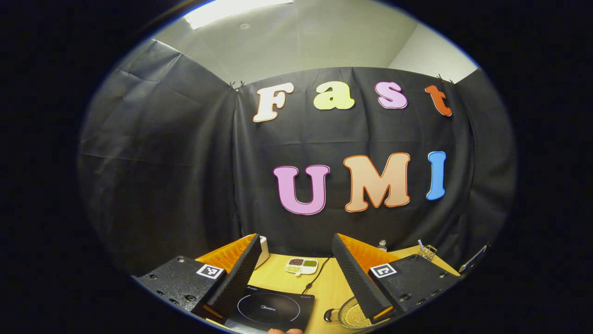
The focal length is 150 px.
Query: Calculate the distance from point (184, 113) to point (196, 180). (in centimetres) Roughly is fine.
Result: 37 cm
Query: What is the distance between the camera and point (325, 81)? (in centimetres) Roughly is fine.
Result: 71 cm
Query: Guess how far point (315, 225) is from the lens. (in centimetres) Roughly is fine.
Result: 75 cm
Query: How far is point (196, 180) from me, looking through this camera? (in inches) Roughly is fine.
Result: 24 in
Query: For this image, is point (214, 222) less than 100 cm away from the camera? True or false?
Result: True
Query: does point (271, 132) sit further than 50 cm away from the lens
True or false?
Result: True
